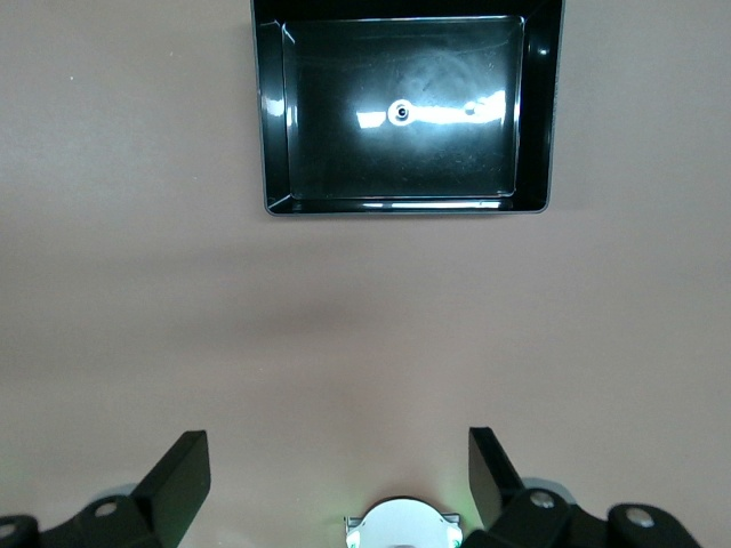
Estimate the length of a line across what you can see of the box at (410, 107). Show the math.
Real size: about 33.8 cm
Opposite edges: (259, 107), (553, 107)
Size in the image = 553 - 259 = 294 px
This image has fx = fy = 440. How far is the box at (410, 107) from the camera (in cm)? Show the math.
Depth = focal length * real size / size in the image = 440 * 33.8 / 294 = 50.6 cm
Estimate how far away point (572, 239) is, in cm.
59.9
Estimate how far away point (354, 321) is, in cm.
64.5
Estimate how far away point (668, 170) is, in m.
0.570
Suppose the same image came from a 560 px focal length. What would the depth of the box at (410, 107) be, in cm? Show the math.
Depth = focal length * real size / size in the image = 560 * 33.8 / 294 = 64.4 cm
